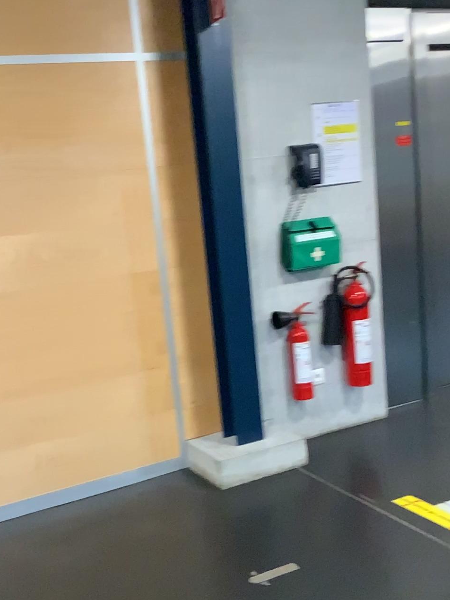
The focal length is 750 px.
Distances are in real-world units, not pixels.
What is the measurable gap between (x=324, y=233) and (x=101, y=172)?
1.22 m

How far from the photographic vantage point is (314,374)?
13.6 ft

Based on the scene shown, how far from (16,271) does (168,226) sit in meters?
0.79

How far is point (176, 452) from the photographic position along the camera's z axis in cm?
389

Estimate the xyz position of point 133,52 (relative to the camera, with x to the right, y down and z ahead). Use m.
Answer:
(-0.43, -1.16, 3.58)

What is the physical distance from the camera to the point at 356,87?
4178mm

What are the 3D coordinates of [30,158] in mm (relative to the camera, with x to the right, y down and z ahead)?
(-877, -636, 3388)

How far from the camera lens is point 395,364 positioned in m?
4.51

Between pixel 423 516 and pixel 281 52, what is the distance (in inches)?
93.1

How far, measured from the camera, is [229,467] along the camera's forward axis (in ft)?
12.0

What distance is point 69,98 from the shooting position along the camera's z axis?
345 cm

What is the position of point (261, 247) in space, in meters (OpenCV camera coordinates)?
(0.18, -0.27, 3.88)

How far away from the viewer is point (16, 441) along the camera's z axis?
11.4 ft

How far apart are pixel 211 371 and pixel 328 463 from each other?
754 mm

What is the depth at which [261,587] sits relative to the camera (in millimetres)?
2684

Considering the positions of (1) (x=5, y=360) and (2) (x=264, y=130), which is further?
(2) (x=264, y=130)

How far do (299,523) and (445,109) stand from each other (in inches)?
110

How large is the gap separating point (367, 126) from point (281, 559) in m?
2.44

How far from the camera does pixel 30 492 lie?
354cm
